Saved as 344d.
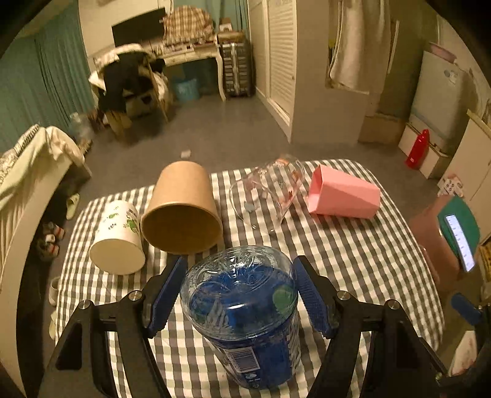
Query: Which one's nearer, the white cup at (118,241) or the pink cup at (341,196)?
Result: The white cup is closer.
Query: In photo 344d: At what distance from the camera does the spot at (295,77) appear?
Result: Roughly 34.2 in.
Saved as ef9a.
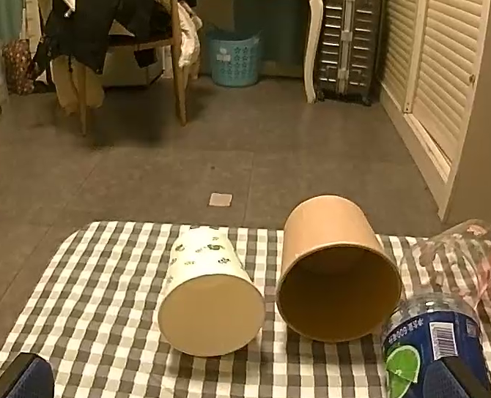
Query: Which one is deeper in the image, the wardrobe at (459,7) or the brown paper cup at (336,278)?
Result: Looks like the wardrobe.
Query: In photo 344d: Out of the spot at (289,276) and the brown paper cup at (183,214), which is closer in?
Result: The closer one is the spot at (289,276).
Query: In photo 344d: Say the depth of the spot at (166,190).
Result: Estimated at 7.3 in.
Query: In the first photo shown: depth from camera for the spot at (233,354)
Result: About 3.2 in from the camera.
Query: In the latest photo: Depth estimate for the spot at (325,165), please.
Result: Somewhere near 68.5 in.
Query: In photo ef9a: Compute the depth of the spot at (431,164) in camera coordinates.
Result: 62.1 in, roughly.
